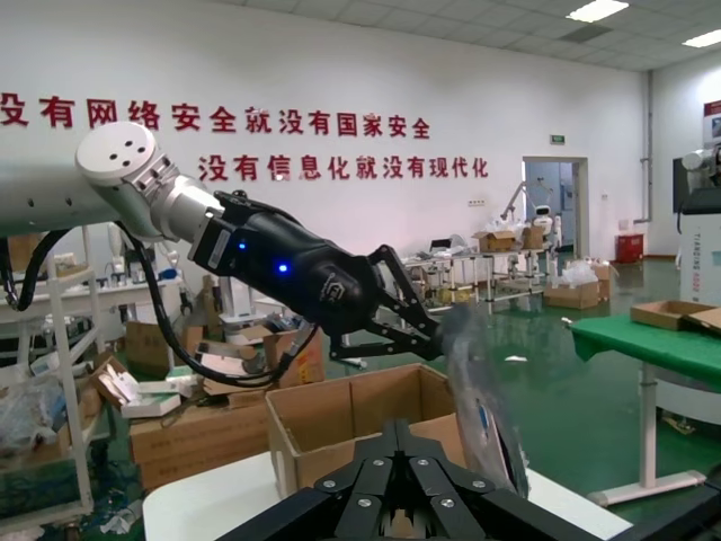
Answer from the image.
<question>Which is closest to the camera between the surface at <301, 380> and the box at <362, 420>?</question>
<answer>the box at <362, 420></answer>
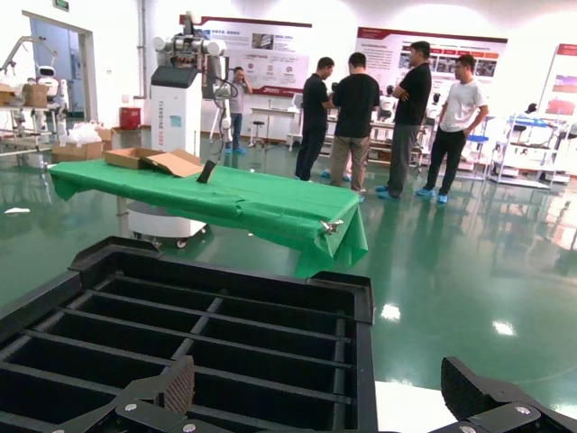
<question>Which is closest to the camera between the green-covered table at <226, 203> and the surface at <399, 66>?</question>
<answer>the green-covered table at <226, 203></answer>
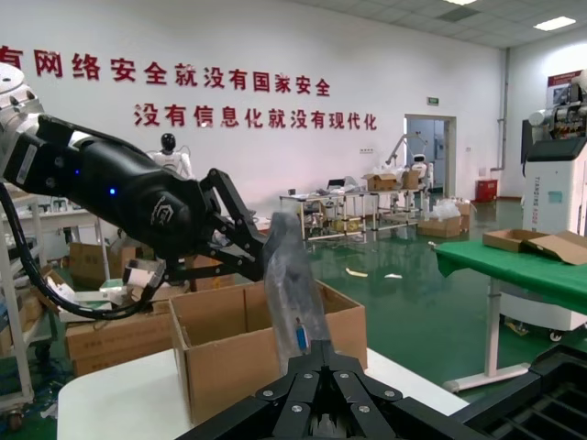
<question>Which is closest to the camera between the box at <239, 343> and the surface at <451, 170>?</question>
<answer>the box at <239, 343></answer>
